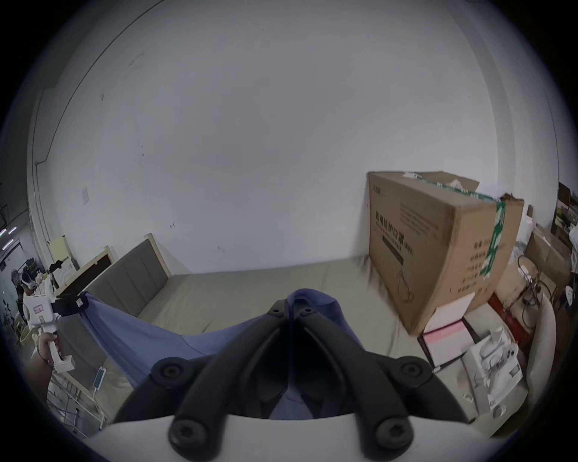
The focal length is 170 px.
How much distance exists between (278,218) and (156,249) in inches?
39.36

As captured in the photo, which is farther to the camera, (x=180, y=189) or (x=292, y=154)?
(x=180, y=189)

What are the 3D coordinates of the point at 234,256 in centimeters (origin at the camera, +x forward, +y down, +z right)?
(106.8, 16.6, -35.5)

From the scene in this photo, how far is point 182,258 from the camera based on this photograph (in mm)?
1110

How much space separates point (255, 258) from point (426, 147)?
1.266 metres

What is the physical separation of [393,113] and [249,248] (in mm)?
1156

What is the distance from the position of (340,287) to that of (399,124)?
3.072 feet

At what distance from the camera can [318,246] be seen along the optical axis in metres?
1.006

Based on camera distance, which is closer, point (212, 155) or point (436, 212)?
point (436, 212)

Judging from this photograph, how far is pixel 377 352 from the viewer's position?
1.466 feet

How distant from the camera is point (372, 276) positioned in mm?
812

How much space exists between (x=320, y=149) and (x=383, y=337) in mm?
882

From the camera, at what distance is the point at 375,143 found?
0.746m

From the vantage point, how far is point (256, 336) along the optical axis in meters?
0.068

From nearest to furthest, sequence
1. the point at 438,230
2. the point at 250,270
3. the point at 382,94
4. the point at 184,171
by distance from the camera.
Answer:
the point at 438,230 → the point at 382,94 → the point at 184,171 → the point at 250,270

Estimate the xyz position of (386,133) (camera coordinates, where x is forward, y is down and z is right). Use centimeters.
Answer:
(71.6, -52.1, 52.0)

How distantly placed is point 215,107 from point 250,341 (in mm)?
1033

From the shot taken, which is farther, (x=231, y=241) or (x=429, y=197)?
(x=231, y=241)

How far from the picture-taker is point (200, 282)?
3.368 feet

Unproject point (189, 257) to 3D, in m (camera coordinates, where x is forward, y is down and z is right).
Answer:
(1.101, 0.194, -0.721)

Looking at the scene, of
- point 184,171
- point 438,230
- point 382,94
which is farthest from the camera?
point 184,171

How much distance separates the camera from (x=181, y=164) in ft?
2.748

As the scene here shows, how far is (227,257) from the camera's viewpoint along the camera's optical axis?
3.528ft
